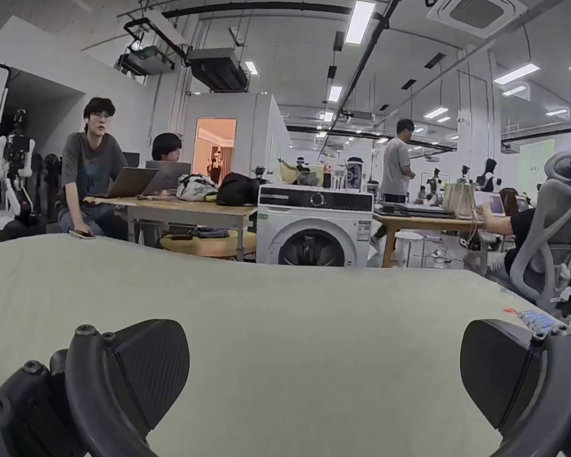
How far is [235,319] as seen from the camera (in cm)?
53.2

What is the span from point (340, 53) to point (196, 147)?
5233mm

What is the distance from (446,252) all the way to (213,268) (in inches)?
130.22

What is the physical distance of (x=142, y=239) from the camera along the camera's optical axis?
5.087 ft

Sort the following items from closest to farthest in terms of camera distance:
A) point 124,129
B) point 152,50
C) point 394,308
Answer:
point 394,308
point 152,50
point 124,129

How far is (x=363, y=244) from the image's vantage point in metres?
1.218

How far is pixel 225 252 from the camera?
1497mm

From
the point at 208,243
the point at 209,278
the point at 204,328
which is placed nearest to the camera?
the point at 204,328

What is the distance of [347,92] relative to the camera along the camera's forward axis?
6276mm

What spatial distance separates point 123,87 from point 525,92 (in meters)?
11.300

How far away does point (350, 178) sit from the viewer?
1.227 metres

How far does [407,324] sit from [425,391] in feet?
0.739

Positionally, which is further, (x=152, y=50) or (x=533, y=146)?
(x=152, y=50)

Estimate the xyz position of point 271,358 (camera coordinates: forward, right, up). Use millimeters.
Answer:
(404, -32, -235)

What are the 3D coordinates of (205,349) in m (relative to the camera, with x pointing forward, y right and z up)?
(0.412, -0.155, -0.225)

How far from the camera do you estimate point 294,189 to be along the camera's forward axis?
1190 millimetres

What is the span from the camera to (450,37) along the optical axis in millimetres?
3906

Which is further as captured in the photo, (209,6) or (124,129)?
(124,129)

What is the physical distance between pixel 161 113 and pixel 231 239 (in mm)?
5169

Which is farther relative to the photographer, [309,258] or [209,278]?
[309,258]

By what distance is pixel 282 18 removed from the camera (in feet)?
15.417

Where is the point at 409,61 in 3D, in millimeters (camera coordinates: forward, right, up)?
(5730, 3774, 5250)

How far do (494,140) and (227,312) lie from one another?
281.88 inches
